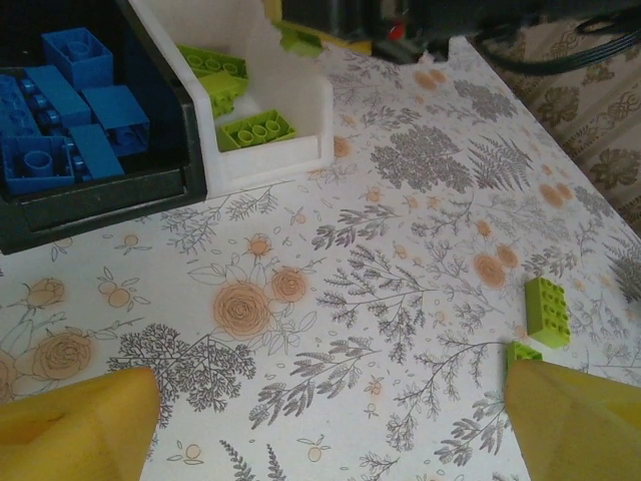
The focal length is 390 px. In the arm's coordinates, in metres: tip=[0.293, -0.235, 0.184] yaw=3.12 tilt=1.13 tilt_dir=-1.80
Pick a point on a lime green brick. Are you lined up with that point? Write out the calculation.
Lime green brick: pixel (546, 308)
Going straight down, the gripper lands at: (212, 465)
Offset right in the image ~ 0.289 m
Offset up in the image ~ 0.141 m
Image right, in the arm's axes = (cos(yaw), sin(yaw)) = (cos(3.12), sin(3.12)) = (-1.000, 0.022)
Image up, in the arm's axes = (-sin(yaw), cos(yaw)) = (-0.022, -1.000)
Move = offset right * image right + offset up * image up = 0.289 * (-1.000, 0.022) + 0.141 * (-0.022, -1.000) = (-0.292, -0.135) m
Target = tip + move = (0.293, -0.235) + (-0.292, -0.135) = (0.001, -0.370) m
Length of the move = sqrt((-0.292)**2 + (-0.135)**2) = 0.322 m
Lined up (within 0.02 m)? 0.322 >= 0.02, so no
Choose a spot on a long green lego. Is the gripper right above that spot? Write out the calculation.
Long green lego: pixel (517, 351)
Going straight down, the gripper lands at: (212, 465)
Offset right in the image ~ 0.248 m
Offset up in the image ~ 0.096 m
Image right, in the arm's axes = (cos(yaw), sin(yaw)) = (cos(3.12), sin(3.12)) = (-1.000, 0.022)
Image up, in the arm's axes = (-sin(yaw), cos(yaw)) = (-0.022, -1.000)
Move = offset right * image right + offset up * image up = 0.248 * (-1.000, 0.022) + 0.096 * (-0.022, -1.000) = (-0.250, -0.091) m
Target = tip + move = (0.293, -0.235) + (-0.250, -0.091) = (0.043, -0.326) m
Length of the move = sqrt((-0.250)**2 + (-0.091)**2) = 0.266 m
Lined up (within 0.02 m)? 0.266 >= 0.02, so no
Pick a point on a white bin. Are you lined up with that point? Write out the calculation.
White bin: pixel (287, 84)
Going straight down, the gripper lands at: (212, 465)
Offset right in the image ~ 0.008 m
Offset up in the image ~ 0.284 m
Image right, in the arm's axes = (cos(yaw), sin(yaw)) = (cos(3.12), sin(3.12)) = (-1.000, 0.022)
Image up, in the arm's axes = (-sin(yaw), cos(yaw)) = (-0.022, -1.000)
Move = offset right * image right + offset up * image up = 0.008 * (-1.000, 0.022) + 0.284 * (-0.022, -1.000) = (-0.014, -0.284) m
Target = tip + move = (0.293, -0.235) + (-0.014, -0.284) = (0.279, -0.519) m
Length of the move = sqrt((-0.014)**2 + (-0.284)**2) = 0.284 m
Lined up (within 0.02 m)? 0.284 >= 0.02, so no
